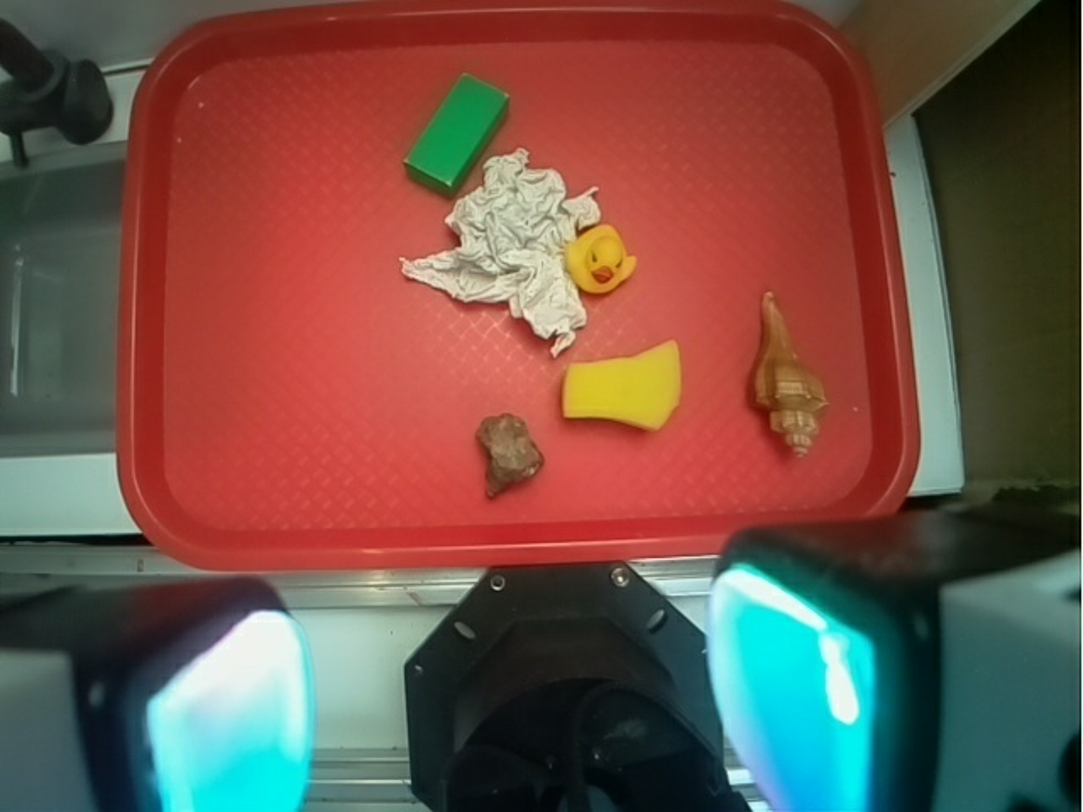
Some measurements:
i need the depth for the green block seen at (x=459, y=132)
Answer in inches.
12.0 in.

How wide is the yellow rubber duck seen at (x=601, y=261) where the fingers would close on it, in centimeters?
3.3 cm.

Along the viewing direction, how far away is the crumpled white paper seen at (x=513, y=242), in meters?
0.298 m.

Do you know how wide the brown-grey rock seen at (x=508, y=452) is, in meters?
0.026 m.

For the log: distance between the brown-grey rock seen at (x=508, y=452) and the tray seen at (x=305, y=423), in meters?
0.112 m.

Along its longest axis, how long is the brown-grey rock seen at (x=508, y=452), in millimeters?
37 mm.

